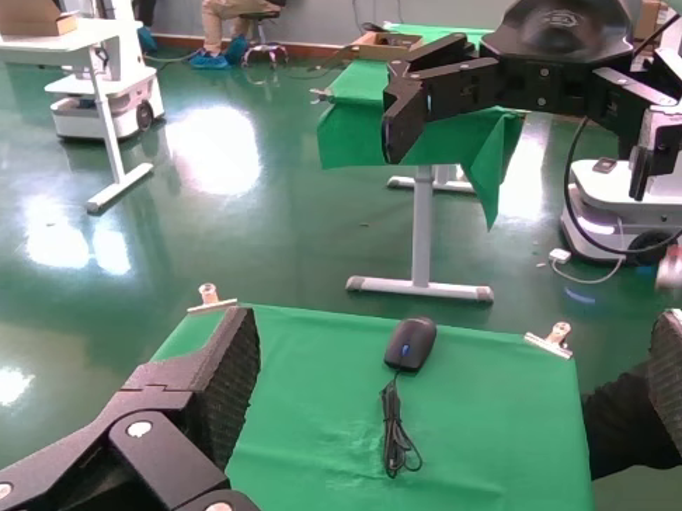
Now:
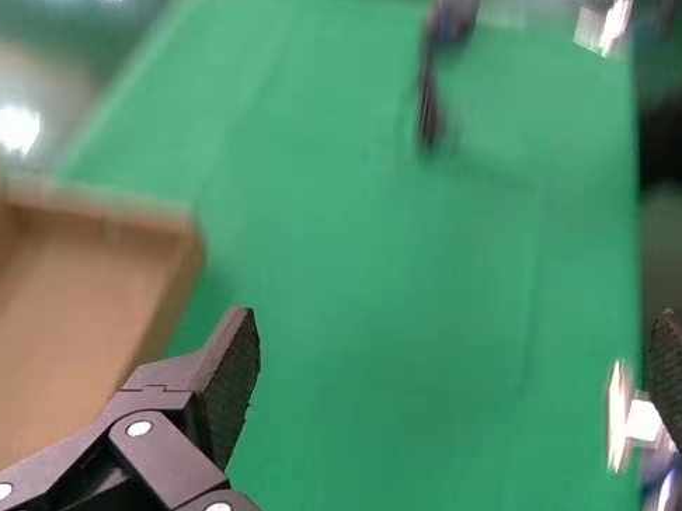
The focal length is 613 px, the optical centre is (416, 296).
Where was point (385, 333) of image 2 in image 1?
out of view
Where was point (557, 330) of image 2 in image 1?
out of view
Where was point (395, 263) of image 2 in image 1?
out of view
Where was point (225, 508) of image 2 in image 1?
on the gripper
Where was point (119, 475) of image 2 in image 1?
on the gripper
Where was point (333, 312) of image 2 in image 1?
out of view
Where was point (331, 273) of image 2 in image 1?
out of view
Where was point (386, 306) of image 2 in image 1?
out of view
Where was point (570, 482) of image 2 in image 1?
out of view
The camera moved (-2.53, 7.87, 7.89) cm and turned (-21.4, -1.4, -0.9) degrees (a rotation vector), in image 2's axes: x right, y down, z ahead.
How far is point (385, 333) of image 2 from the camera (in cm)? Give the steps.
In image 1: out of view, so can't triangulate
Depth ≈ 58.8 cm
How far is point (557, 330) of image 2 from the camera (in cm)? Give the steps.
In image 1: out of view, so can't triangulate
Depth ≈ 60.7 cm
